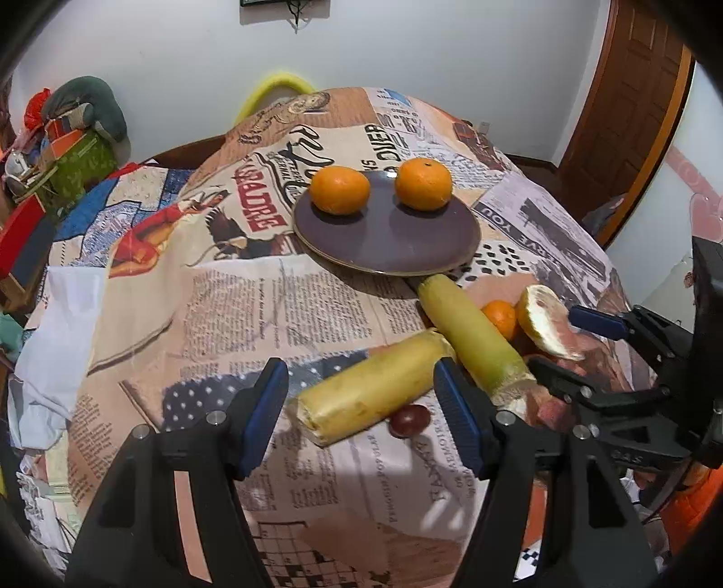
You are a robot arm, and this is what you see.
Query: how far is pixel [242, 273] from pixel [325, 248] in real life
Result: Around 7.6 cm.
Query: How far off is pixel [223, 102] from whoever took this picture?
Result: Around 102.1 cm.
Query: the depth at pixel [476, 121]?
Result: Around 145.3 cm.
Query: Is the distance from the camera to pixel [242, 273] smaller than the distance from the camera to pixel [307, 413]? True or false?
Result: False.
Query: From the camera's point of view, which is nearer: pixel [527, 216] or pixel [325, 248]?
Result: Pixel [325, 248].
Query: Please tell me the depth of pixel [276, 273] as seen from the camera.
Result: Around 23.0 cm.
